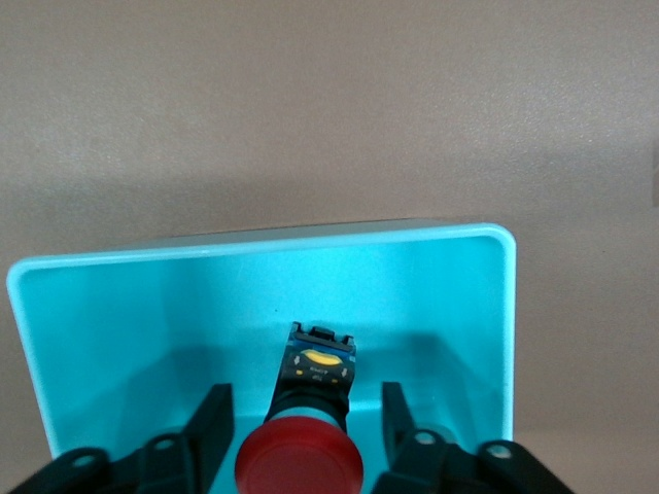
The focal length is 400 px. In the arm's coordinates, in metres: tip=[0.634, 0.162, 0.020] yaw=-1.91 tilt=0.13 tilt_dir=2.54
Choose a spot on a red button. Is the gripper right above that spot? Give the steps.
Red button: pixel (299, 462)
Where the gripper would land: (313, 368)
Error right in the picture ≈ 0.002 m
Error up in the picture ≈ 0.015 m, after correcting for the viewing angle (in raw pixels, the point is below the landing spot)
Picture right, in the arm's axes = (cos(yaw), sin(yaw)) = (cos(-1.91), sin(-1.91)) = (-0.333, -0.943)
Picture up, in the arm's axes = (-sin(yaw), cos(yaw)) = (0.943, -0.333)
Move = error right * picture right + error up * picture up = 0.002 * (-0.333, -0.943) + 0.015 * (0.943, -0.333) = (0.013, -0.007) m
New position = tip + move = (0.634, 0.162) + (0.013, -0.007) = (0.647, 0.155) m
Distance to move = sqrt(0.013^2 + (-0.007)^2) = 0.015 m
Lined up (within 0.02 m)? 0.015 < 0.02, so yes
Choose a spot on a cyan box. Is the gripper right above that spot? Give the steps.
Cyan box: pixel (124, 309)
Where the gripper would land: (313, 368)
Error right in the picture ≈ -0.072 m
Error up in the picture ≈ 0.041 m
Picture right, in the arm's axes = (cos(yaw), sin(yaw)) = (cos(-1.91), sin(-1.91)) = (-0.333, -0.943)
Picture up, in the arm's axes = (-sin(yaw), cos(yaw)) = (0.943, -0.333)
Move = error right * picture right + error up * picture up = -0.072 * (-0.333, -0.943) + 0.041 * (0.943, -0.333) = (0.063, 0.054) m
New position = tip + move = (0.634, 0.162) + (0.063, 0.054) = (0.697, 0.216) m
Distance to move = sqrt(0.063^2 + 0.054^2) = 0.083 m
Lined up (within 0.02 m)? 0.083 >= 0.02, so no
